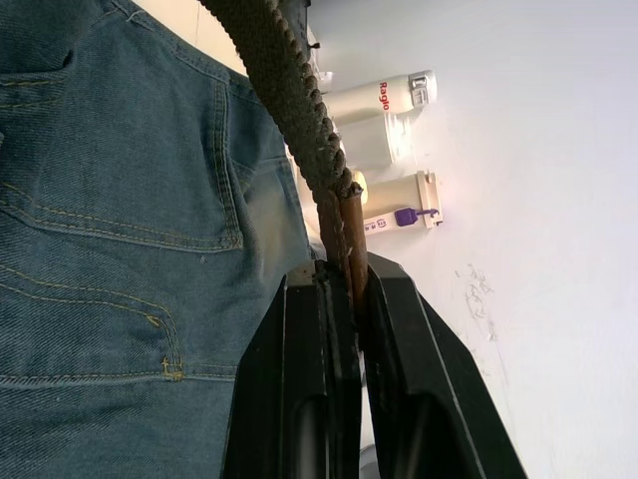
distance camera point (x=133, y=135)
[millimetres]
Roughly 232 mm from the viewpoint.
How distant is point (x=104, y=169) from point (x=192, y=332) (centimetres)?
I'd say 11.6 cm.
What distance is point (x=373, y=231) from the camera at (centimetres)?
I'd estimate 61.1 cm.
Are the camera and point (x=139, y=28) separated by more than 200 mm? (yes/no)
Yes.
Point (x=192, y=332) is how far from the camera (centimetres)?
About 25.6 cm.
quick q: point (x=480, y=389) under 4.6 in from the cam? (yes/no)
Yes.
